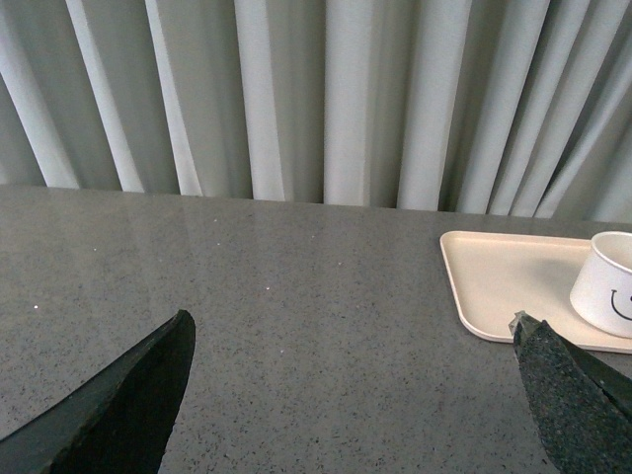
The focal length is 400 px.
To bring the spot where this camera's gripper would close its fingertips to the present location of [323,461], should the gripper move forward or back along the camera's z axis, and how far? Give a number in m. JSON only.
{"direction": "forward", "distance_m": 0.208}

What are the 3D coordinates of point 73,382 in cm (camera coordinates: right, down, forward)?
(-22.9, 13.2, 37.0)

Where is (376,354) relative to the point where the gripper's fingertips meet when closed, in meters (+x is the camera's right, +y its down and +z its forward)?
(0.054, 0.092, 0.303)

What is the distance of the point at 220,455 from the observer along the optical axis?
31.2 centimetres

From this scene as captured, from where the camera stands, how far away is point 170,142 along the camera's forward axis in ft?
2.301

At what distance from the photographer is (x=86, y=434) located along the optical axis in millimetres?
61

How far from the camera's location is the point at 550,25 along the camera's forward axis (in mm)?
513

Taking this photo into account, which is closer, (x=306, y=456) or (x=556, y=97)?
(x=306, y=456)

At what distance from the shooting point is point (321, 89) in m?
0.626

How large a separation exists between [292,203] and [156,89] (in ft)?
0.963

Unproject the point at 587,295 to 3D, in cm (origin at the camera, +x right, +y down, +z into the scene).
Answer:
(29.8, 5.8, 42.8)

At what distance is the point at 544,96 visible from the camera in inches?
21.77

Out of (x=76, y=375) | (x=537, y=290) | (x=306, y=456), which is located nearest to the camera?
(x=306, y=456)

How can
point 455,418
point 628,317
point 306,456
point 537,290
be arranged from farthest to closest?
point 537,290, point 628,317, point 455,418, point 306,456

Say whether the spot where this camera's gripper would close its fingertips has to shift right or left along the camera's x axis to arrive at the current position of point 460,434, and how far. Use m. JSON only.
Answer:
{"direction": "right", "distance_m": 0.114}

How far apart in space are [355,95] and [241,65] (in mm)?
177

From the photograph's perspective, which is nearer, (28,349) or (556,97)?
(28,349)

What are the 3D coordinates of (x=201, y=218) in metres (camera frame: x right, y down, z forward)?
(-0.189, -0.041, 0.656)

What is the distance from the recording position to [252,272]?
526 mm

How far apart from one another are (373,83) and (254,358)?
0.426 meters

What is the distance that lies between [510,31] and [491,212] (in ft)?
0.947

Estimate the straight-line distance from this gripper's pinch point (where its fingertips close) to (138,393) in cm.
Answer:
5.1

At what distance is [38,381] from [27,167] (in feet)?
1.840

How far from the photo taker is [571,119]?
57.2 centimetres

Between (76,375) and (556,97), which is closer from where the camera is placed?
(76,375)

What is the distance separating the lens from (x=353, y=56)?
55.5 cm

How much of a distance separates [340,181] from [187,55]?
1.004 ft
